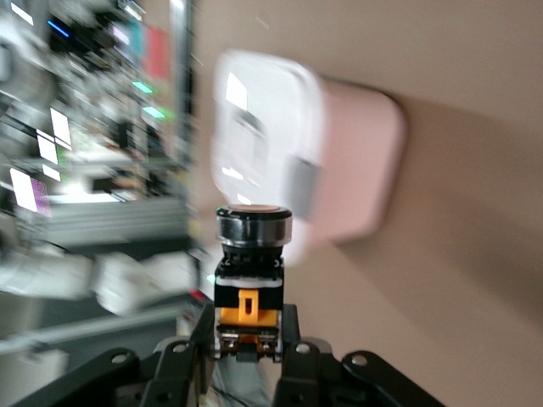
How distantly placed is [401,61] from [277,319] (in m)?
0.372

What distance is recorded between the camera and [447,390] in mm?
367

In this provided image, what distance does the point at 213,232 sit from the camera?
1289mm

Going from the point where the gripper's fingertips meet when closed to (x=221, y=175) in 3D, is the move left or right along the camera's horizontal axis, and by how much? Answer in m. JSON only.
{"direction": "left", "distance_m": 0.082}

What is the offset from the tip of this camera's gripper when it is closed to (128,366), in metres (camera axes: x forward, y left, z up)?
(-0.057, 0.037, 0.007)

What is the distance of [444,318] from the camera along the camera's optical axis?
14.40 inches

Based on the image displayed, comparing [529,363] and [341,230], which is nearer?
[529,363]

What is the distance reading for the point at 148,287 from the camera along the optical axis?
0.891 meters

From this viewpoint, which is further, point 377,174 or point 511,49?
point 377,174

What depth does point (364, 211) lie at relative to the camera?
1.416 ft

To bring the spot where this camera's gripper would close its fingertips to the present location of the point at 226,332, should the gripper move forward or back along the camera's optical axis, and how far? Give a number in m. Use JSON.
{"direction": "back", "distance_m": 0.026}

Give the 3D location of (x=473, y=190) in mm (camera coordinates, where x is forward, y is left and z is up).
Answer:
(326, -200, 15)

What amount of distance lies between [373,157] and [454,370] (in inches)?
10.04

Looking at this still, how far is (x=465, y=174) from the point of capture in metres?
0.333

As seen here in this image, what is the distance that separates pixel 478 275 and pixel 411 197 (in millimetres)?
114

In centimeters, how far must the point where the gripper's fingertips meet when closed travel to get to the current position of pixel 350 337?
41.8

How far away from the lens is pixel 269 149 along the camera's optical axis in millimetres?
397

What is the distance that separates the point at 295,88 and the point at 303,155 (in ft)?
0.220

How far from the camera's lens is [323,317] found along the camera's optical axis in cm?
59.9

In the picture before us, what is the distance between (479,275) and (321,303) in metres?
0.317

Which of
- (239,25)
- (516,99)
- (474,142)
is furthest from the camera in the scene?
(239,25)

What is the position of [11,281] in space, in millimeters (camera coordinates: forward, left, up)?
(763, 615, -179)

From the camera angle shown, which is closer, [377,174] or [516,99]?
[516,99]

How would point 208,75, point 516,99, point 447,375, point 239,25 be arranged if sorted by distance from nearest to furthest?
1. point 516,99
2. point 447,375
3. point 239,25
4. point 208,75

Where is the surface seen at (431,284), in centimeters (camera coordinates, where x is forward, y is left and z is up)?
(37.9, -18.3, -9.2)

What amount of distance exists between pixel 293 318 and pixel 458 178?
28.1 centimetres

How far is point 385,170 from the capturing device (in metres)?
0.416
